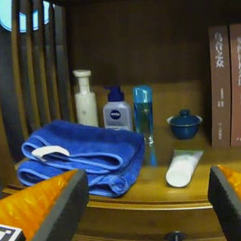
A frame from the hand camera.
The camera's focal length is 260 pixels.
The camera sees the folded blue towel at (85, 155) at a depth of 38.7 cm.
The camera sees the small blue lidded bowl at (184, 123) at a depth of 52.6 cm.
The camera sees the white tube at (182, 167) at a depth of 41.1 cm.
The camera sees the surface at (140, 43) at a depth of 59.8 cm.
